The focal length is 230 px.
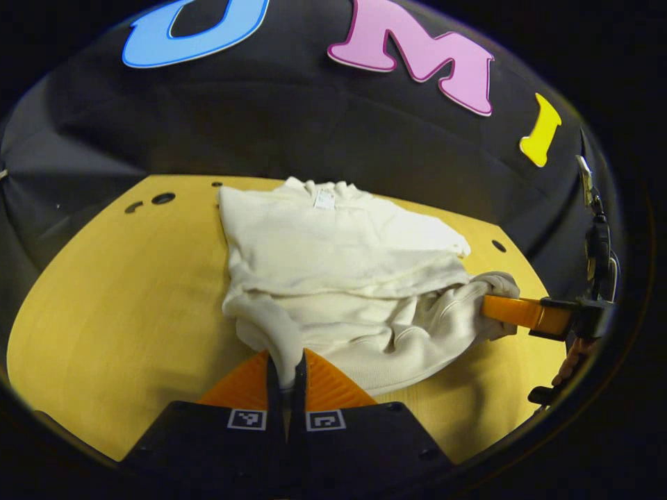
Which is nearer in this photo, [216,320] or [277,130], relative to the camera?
[216,320]

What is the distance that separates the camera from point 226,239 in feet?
0.98

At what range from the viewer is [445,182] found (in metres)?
0.48

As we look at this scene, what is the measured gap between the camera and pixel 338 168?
46.5 cm

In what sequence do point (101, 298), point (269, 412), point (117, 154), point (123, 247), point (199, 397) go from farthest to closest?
1. point (117, 154)
2. point (123, 247)
3. point (101, 298)
4. point (199, 397)
5. point (269, 412)

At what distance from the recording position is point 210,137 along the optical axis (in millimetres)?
360

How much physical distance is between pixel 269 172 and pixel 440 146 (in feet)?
1.28

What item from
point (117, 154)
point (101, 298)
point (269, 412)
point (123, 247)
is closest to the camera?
point (269, 412)

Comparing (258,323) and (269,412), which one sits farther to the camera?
(258,323)

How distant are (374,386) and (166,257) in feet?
1.01

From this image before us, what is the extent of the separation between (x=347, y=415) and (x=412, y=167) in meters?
0.51

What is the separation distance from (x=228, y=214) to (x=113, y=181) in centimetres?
48.0

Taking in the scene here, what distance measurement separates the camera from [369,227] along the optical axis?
360 millimetres

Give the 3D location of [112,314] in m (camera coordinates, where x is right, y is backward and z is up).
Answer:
(-0.254, -0.151, -0.088)

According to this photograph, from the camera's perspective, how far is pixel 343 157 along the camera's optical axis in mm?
438

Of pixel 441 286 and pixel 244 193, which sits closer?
pixel 441 286

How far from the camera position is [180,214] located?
32.8cm

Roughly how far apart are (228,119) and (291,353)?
1.483ft

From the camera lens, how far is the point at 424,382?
0.18 metres

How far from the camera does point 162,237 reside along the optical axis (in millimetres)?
274

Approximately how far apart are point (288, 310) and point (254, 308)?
0.08 m

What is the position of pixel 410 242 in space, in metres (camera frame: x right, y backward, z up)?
(0.126, -0.347, 0.014)

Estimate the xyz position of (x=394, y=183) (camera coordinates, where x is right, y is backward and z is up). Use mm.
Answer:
(152, -502, 179)
